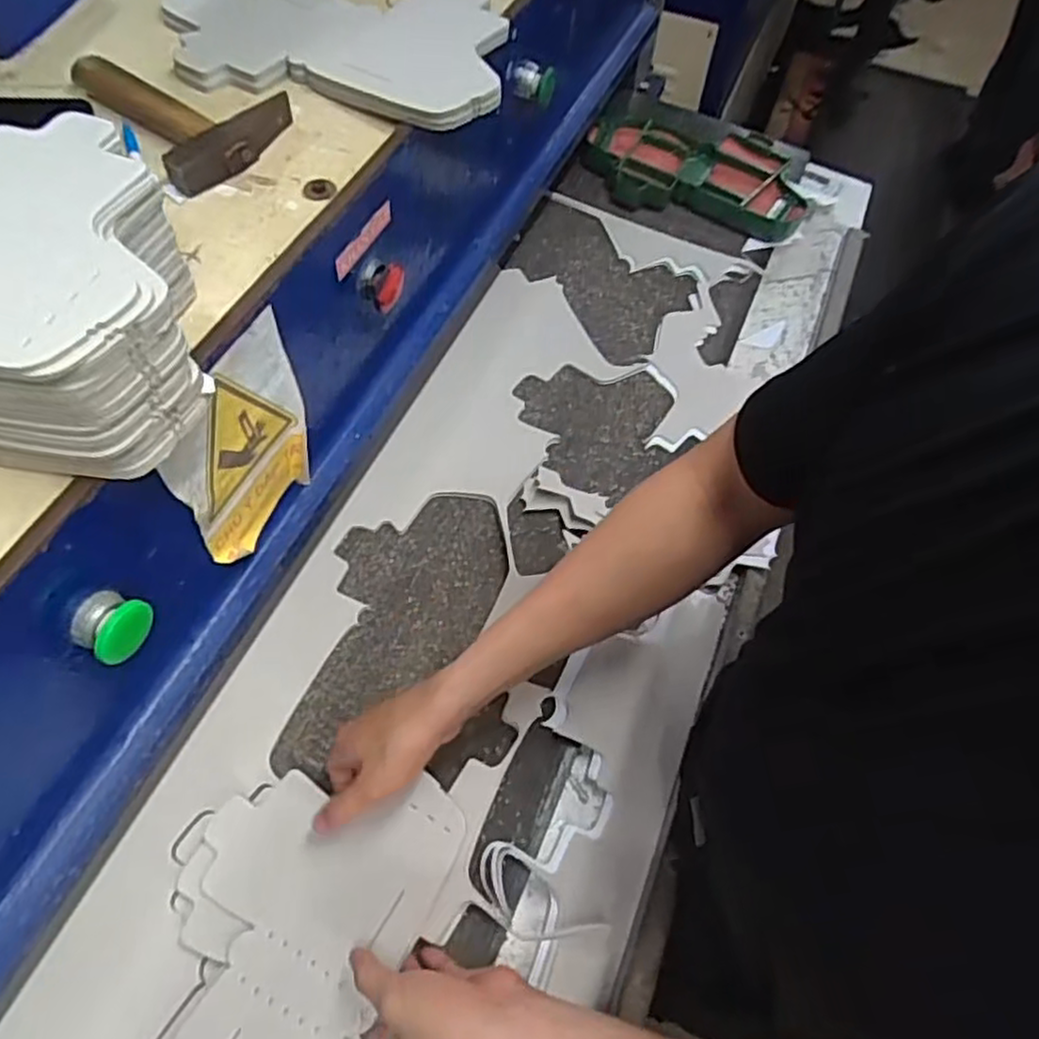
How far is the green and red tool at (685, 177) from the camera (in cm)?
101.9
